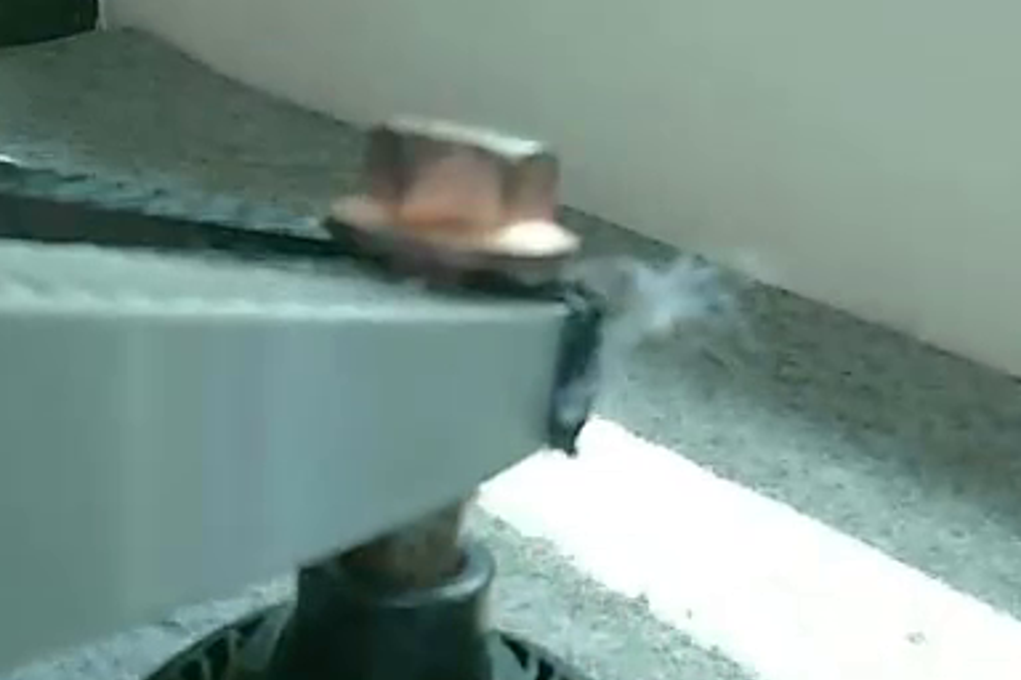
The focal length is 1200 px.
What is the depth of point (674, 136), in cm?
51.9
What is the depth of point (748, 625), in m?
0.326
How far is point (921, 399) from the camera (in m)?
0.437
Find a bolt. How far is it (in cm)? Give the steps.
Position in the image: (453, 197)
Endpoints: (447, 270), (472, 128)
Span in the image = √((472 − 447)² + (270 − 128)²) = 144 px
Actual span ≈ 1.2 cm
Distance = focal length × actual span / span in the image = 1200 × 1.2 / 144 = 10.0 cm
